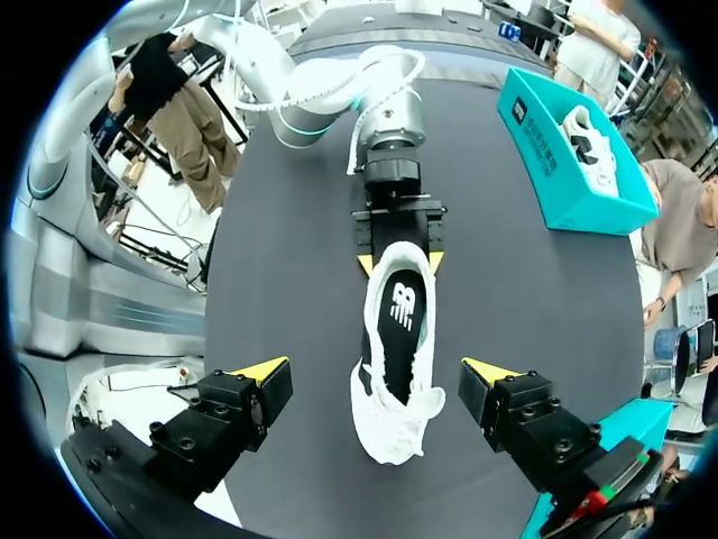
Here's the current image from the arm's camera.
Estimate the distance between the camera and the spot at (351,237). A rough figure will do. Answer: The camera is separated from the spot at (351,237) by 38cm.
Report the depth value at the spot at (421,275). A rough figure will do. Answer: The distance between the lens and the spot at (421,275) is 31cm.
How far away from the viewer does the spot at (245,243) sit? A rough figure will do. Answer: In camera coordinates, the spot at (245,243) has a depth of 39cm.
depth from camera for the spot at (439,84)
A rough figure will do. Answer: The spot at (439,84) has a depth from the camera of 47cm.
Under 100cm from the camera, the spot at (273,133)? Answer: yes
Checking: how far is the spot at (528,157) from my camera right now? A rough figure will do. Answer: From the viewpoint of this photo, the spot at (528,157) is 37cm away.
